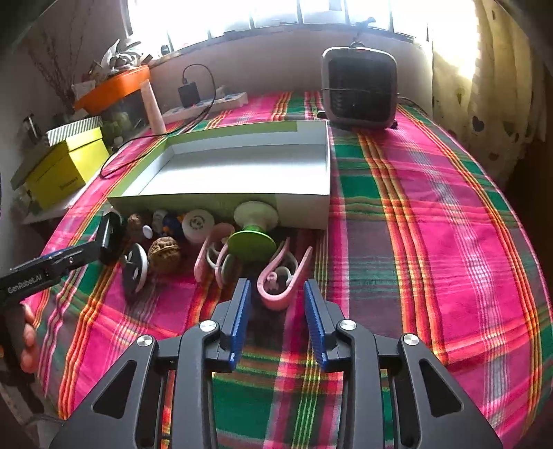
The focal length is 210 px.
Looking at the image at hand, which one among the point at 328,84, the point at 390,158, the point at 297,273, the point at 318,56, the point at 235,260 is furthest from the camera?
the point at 318,56

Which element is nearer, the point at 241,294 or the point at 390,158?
the point at 241,294

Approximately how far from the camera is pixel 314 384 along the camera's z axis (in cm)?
9.4

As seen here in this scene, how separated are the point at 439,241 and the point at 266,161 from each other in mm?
201

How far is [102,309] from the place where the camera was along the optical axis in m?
0.137

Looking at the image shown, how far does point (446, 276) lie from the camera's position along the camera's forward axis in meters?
0.119

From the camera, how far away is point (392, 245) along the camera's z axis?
14.7 centimetres

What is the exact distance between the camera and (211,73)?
504 mm

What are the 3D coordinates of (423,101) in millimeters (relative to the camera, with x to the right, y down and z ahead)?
(468, -410, 452)

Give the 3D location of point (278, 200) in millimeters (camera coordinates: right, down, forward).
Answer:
(2, -23, 152)

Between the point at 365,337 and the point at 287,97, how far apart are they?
1.790ft

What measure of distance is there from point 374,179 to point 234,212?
0.146 meters

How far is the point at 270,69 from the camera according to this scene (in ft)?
1.603

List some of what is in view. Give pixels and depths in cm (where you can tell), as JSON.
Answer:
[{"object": "orange tray", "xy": [114, 88]}, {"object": "power strip", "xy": [207, 103], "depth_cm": 45.2}, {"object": "green spool", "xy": [252, 241], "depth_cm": 13.9}, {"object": "yellow box", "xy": [65, 169]}, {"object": "small heater", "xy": [359, 86], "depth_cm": 23.6}, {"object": "plaid cloth", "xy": [432, 241], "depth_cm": 14.1}]

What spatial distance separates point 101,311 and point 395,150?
0.382m

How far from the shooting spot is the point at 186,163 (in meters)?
0.274

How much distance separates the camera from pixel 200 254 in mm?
143

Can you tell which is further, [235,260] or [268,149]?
[268,149]
